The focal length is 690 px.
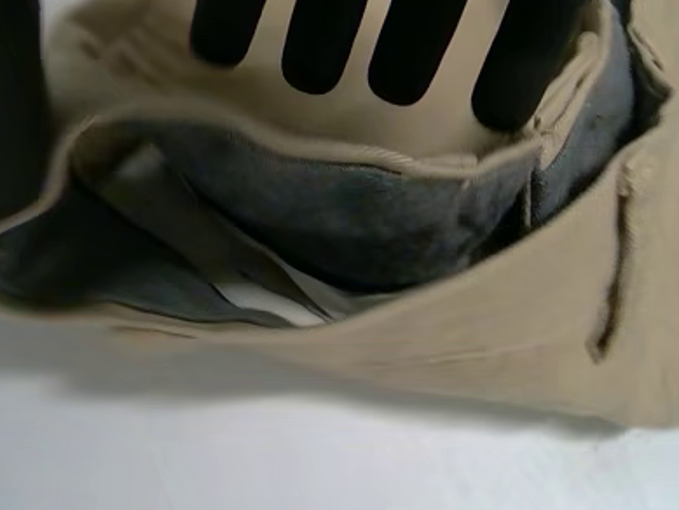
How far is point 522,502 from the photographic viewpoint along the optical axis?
0.748 feet

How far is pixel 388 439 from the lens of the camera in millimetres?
196

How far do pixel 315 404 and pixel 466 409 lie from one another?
0.062 meters

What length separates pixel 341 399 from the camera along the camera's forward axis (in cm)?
18.9

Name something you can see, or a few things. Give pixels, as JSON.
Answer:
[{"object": "open waistband", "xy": [280, 156]}]

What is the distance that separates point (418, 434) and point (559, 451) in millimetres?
73

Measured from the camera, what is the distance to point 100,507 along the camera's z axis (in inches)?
5.65

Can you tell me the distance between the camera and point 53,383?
0.468ft

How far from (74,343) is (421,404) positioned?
0.346 ft

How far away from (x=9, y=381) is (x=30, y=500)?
0.024m

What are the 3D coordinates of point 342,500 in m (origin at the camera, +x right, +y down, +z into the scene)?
(0.000, 0.061, 0.180)

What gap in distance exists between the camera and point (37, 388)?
0.461 feet

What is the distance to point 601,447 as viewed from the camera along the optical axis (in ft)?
0.895

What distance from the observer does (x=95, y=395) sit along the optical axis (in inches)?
5.79

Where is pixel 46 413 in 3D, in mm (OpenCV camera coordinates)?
(-61, 33, 140)
